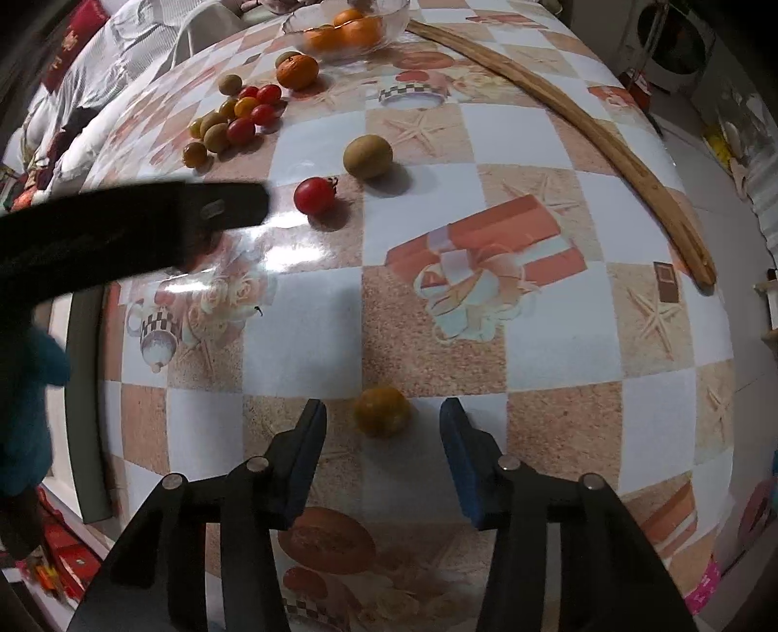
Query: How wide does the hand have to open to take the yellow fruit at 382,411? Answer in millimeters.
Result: The yellow fruit at 382,411: about 24 millimeters.
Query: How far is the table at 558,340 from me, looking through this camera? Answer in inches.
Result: Around 4.8 inches.
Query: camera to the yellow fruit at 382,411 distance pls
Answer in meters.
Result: 0.113 meters.
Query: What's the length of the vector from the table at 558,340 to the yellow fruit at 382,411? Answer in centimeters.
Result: Best guess: 8.8 centimeters.
